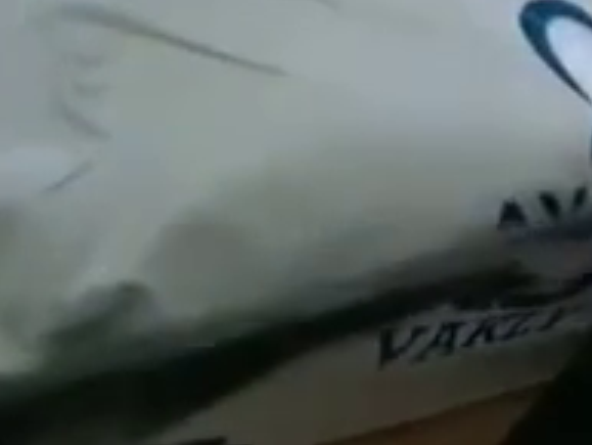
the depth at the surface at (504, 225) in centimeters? 7.7 centimeters
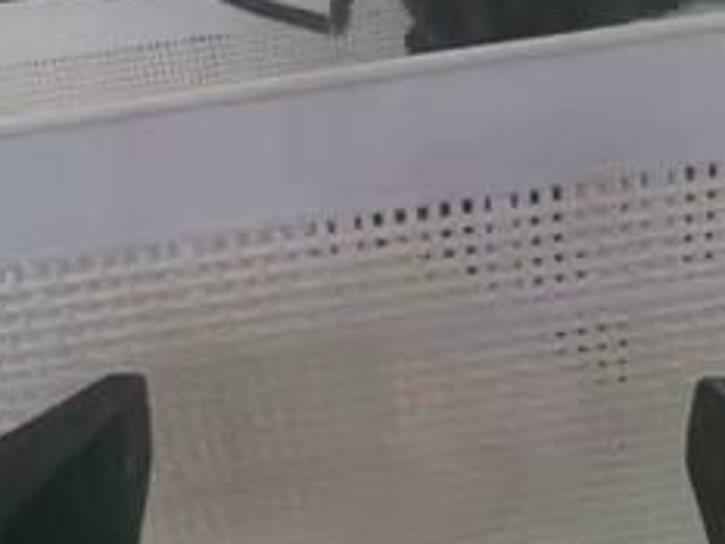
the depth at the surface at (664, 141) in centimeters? 13.8 centimeters
